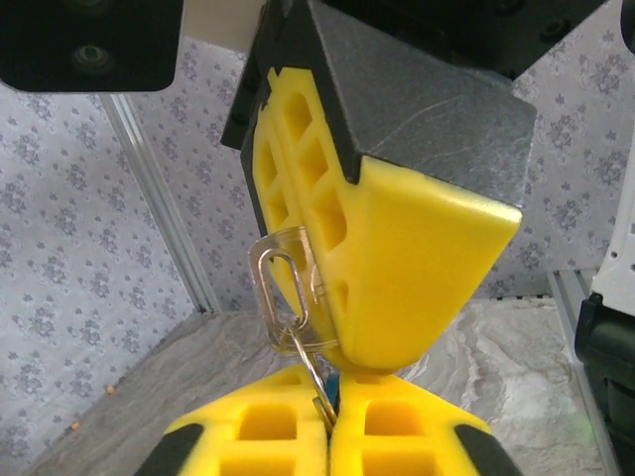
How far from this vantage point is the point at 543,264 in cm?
64.6

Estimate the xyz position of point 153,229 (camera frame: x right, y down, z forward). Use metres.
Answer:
(-0.370, -0.020, 0.850)

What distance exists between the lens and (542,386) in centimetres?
44.4

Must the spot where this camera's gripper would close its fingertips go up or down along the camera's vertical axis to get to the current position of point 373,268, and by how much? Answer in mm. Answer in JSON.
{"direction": "up", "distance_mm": 30}

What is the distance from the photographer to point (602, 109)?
21.01 inches

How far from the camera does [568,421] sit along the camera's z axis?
1.299 ft

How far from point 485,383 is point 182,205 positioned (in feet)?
2.244

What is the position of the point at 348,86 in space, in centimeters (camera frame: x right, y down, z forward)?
(0.4, -2.6, 6.6)

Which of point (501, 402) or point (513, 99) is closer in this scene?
point (513, 99)

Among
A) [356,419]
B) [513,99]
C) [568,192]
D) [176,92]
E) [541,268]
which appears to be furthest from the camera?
[176,92]

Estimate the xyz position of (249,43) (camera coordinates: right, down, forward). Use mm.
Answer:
(-23, -62, 122)

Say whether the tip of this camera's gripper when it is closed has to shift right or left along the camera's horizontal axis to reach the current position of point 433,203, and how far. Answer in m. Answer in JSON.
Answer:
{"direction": "right", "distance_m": 0.017}

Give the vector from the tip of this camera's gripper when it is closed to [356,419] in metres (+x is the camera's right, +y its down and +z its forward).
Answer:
(0.004, -0.005, -0.028)

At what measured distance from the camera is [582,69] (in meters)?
0.523

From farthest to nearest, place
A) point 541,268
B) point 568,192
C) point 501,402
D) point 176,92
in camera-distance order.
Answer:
point 176,92, point 541,268, point 568,192, point 501,402

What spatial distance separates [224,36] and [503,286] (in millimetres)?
679

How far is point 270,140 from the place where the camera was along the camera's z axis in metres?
0.092

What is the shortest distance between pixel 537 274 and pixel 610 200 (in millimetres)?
157

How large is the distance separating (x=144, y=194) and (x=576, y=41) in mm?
809

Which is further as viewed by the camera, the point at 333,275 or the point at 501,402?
the point at 501,402

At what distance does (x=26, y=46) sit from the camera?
3.38 inches

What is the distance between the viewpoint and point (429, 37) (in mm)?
92

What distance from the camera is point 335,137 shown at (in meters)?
0.067

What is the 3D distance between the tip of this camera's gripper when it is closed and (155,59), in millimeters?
94

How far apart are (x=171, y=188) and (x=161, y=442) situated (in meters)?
0.858
